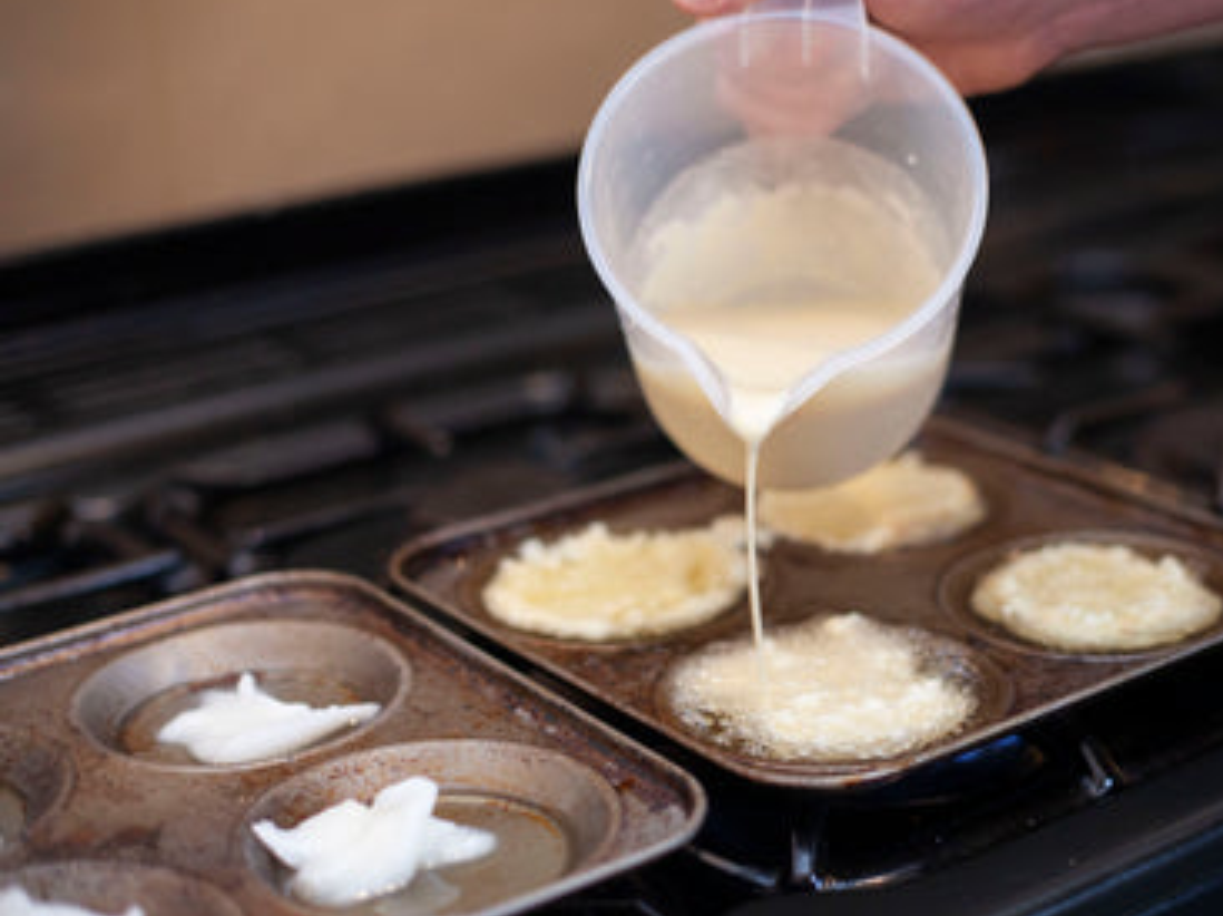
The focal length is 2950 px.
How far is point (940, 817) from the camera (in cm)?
86.7
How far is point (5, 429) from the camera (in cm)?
108.4
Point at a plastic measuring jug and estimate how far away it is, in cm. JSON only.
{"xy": [786, 235], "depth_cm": 98.3}
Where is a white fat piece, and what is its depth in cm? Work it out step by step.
Position in the image: (372, 844)
Endpoints: (282, 860), (489, 834)
Size in the image = sqrt((489 - 282)^2 + (860 - 834)^2) = 209 px
Actual size: about 5.8 cm
Distance = focal length * actual size / size in the image = 2950 * 5.8 / 209 = 81.9 cm
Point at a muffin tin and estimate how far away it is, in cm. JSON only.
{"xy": [880, 593], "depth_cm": 97.7}
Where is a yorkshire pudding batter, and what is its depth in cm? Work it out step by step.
Position in the image: (1097, 596)
Endpoints: (974, 593), (1221, 606)
Size in the image = sqrt((1221 - 974)^2 + (606 - 593)^2) = 247 px
Actual size: about 8.1 cm
Distance = focal length * actual size / size in the image = 2950 * 8.1 / 247 = 96.7 cm
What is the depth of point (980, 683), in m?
0.907
